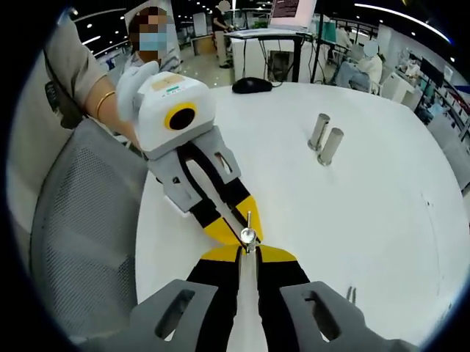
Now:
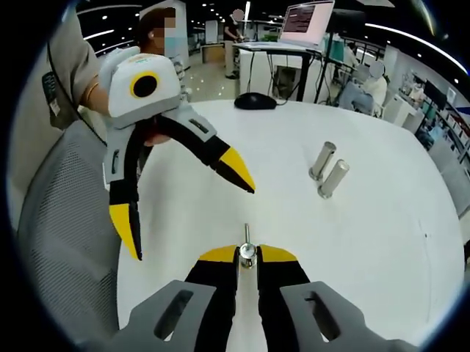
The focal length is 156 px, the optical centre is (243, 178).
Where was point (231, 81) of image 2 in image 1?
[226, 70]
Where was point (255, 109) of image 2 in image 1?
[252, 93]
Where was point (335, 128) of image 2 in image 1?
[330, 105]
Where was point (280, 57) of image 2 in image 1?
[272, 42]
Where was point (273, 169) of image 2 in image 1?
[274, 143]
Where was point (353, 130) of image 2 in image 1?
[348, 106]
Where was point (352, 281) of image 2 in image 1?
[359, 244]
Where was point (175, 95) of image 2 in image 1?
moved
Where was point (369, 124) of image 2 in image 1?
[364, 100]
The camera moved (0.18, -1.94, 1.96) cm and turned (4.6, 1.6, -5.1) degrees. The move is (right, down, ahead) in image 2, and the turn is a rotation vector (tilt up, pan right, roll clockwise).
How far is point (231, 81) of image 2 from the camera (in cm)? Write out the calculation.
In image 1: (226, 70)
Lens distortion: too large to triangulate
Depth by eye ≈ 278.5 cm
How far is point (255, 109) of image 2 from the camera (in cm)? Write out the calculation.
In image 1: (252, 93)
Lens distortion: too large to triangulate
Depth by eye ≈ 37.2 cm
